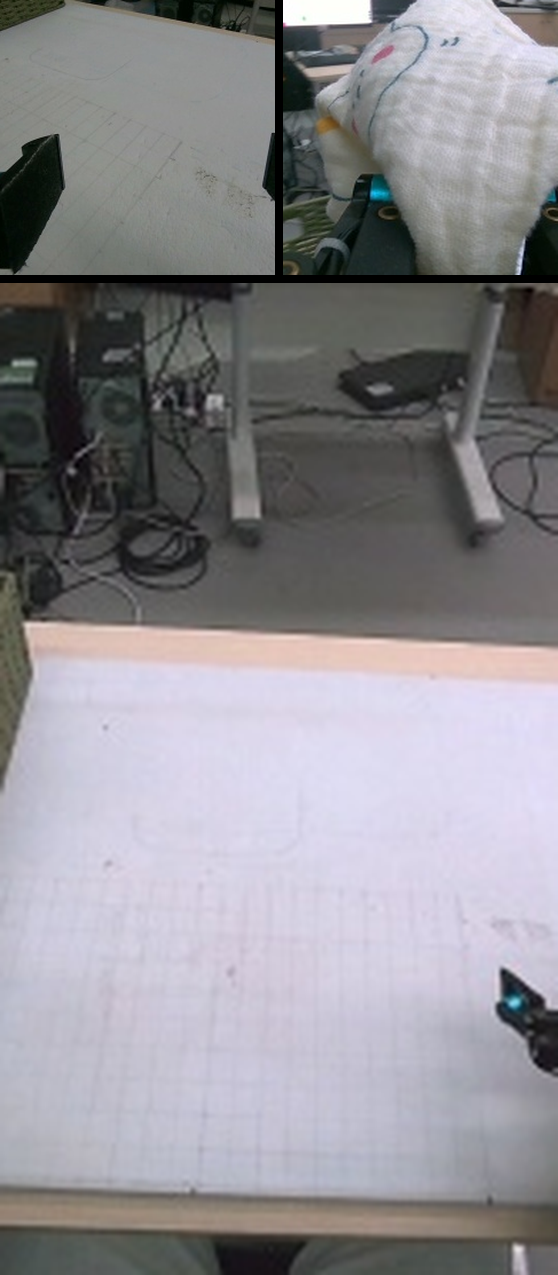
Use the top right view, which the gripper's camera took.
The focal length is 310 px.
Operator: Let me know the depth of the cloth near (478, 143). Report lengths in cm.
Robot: Its depth is about 6.8 cm.
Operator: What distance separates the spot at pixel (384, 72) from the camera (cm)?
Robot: 8.7 cm.
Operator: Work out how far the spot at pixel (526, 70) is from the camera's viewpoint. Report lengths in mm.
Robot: I'd say 73 mm.
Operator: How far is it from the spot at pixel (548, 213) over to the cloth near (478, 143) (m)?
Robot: About 0.027 m, straight-line.
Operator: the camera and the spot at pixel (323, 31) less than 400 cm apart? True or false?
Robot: true
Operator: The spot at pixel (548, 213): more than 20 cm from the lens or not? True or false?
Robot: false
